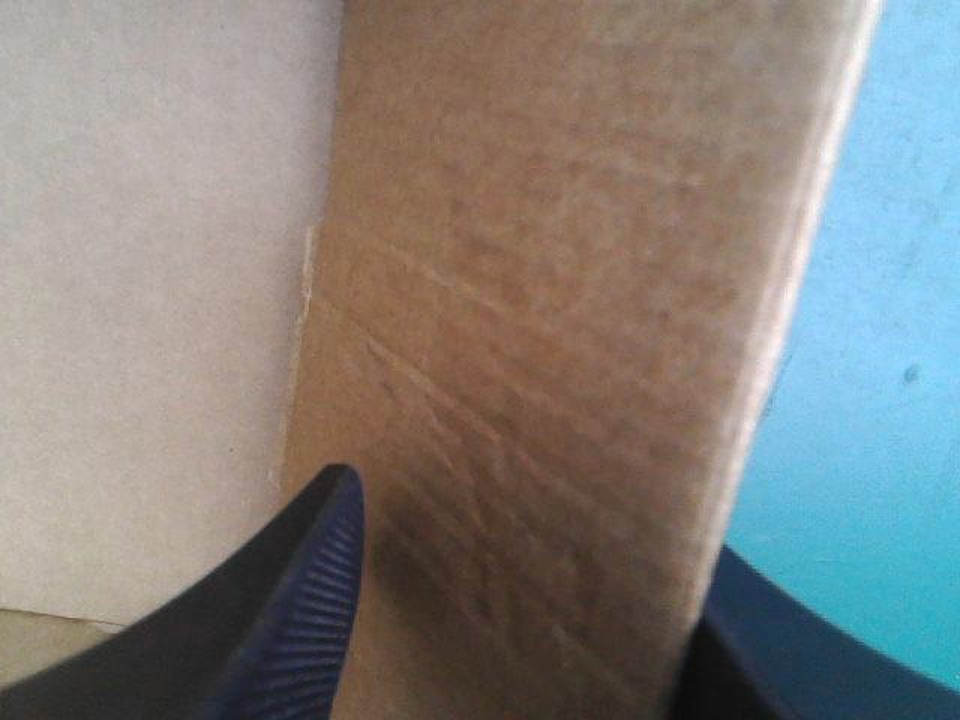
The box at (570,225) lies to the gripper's right.
